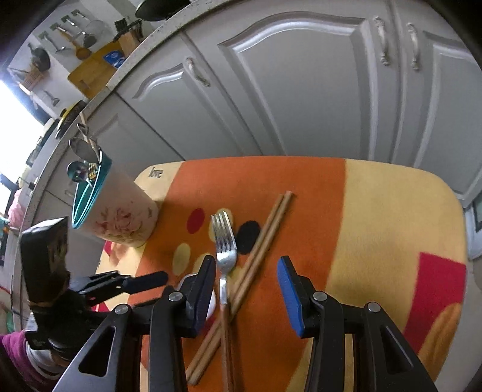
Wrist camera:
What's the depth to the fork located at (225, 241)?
19.4 cm
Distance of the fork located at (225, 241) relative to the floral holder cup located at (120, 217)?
15.0 cm
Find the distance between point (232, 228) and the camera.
20.4 cm
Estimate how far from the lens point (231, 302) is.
16.1 cm
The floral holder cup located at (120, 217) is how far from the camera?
21.4 cm
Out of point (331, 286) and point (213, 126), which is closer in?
Point (331, 286)
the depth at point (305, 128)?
46.1 cm
